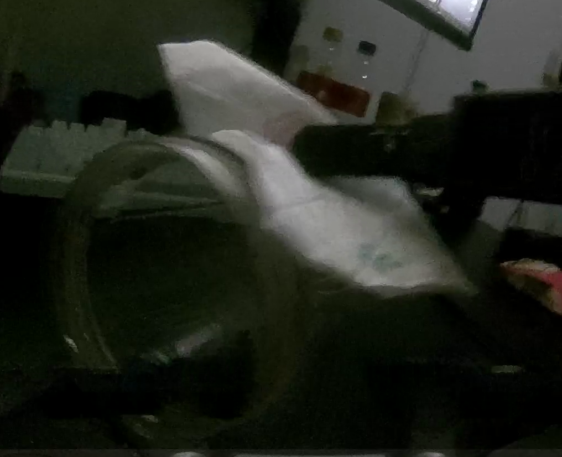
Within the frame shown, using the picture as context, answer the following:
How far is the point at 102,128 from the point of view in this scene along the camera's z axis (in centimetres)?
38.9

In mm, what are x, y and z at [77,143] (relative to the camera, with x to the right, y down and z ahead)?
(-185, -77, 345)

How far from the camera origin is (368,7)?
2.141 ft

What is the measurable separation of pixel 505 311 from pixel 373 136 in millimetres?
293

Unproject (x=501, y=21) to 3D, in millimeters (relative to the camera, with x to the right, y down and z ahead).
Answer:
(493, -483, 785)

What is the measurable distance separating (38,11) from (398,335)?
1.824 ft

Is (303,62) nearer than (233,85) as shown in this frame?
No

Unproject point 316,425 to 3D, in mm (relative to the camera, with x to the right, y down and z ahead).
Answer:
(13, 78, 153)

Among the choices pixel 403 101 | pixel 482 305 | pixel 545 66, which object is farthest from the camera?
pixel 545 66

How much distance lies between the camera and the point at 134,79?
0.536 metres

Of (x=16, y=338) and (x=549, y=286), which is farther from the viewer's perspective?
(x=549, y=286)

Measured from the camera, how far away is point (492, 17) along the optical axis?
2.527ft

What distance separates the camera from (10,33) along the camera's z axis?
1.377 ft

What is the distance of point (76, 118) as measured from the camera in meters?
0.415

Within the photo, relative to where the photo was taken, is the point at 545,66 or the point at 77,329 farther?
the point at 545,66

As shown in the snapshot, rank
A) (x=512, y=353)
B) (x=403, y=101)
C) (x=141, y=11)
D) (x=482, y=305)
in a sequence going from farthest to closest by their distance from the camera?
(x=403, y=101) → (x=141, y=11) → (x=482, y=305) → (x=512, y=353)

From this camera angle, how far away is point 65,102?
1.354 ft

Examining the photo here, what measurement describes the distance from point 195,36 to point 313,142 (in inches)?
18.76

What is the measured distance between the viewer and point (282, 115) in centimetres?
17.1

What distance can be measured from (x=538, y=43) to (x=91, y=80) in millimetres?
1019

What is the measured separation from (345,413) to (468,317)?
0.193 metres

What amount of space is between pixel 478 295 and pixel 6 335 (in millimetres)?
379

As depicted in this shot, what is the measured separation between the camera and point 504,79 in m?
0.869
